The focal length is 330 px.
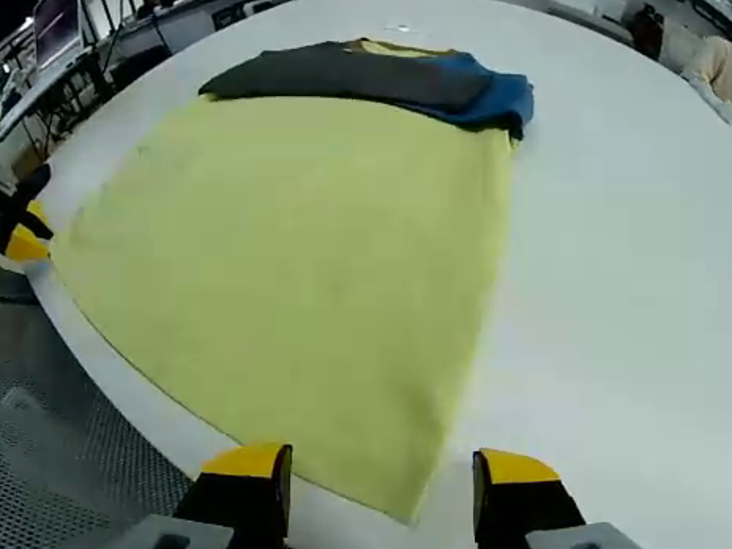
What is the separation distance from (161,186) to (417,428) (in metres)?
0.258

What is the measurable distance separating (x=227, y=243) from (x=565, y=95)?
0.376 m

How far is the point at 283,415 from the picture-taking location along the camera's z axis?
0.437 feet

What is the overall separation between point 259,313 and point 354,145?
5.52 inches

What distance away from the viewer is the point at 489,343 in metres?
0.145

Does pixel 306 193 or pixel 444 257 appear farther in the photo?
pixel 306 193

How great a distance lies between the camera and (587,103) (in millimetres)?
285

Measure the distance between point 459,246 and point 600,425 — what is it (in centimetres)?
11.9

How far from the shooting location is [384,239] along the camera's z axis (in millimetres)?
182

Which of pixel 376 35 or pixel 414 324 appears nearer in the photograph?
pixel 414 324

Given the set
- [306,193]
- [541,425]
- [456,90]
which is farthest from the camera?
[456,90]

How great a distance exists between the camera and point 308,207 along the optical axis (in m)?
0.199

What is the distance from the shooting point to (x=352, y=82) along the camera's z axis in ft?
0.935

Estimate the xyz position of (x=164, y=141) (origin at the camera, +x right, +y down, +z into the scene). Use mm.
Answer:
(-205, -141, 278)

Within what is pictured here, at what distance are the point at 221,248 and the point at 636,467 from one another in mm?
259

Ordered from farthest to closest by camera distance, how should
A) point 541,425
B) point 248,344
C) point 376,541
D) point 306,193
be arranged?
point 306,193 > point 248,344 > point 541,425 > point 376,541

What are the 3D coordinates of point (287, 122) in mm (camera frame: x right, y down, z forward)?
(-67, -131, 260)

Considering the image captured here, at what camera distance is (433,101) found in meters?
0.256

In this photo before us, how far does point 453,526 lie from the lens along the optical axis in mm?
102

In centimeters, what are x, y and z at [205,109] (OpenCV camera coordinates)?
(-17.3, -18.2, 30.1)

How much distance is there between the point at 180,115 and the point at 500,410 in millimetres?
403

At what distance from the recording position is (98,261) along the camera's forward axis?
0.197 meters

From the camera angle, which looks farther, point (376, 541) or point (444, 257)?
point (444, 257)
